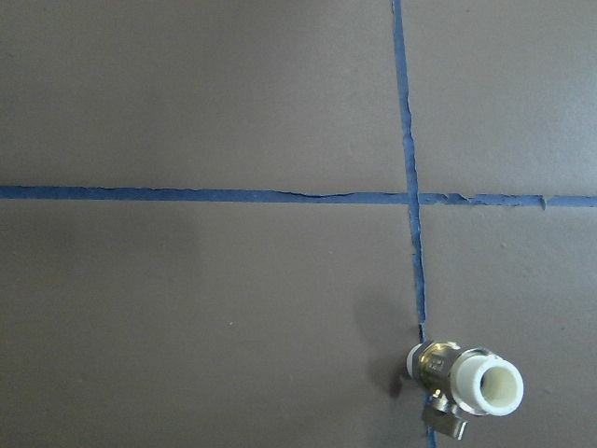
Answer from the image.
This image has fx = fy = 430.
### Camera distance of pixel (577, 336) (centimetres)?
37.8 cm.

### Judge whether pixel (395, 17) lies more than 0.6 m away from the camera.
No.

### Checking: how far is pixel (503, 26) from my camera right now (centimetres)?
41.9 cm.

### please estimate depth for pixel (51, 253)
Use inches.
12.5 in.

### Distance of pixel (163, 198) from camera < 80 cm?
Yes.

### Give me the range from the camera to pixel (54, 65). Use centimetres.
34.0 cm.

